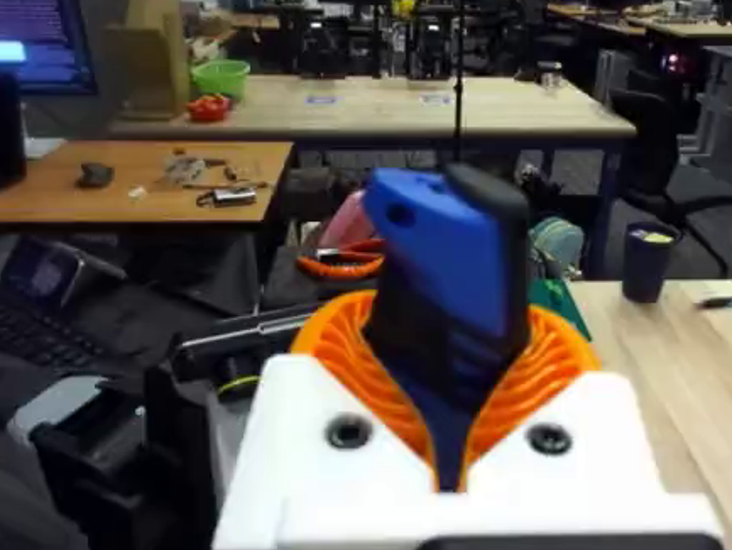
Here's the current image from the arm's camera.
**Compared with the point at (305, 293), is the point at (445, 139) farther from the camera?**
yes

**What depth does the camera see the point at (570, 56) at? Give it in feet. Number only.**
15.2

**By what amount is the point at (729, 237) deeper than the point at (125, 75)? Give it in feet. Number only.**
2.5

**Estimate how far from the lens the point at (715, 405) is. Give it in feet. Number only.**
2.2

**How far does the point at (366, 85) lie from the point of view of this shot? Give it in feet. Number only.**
8.7

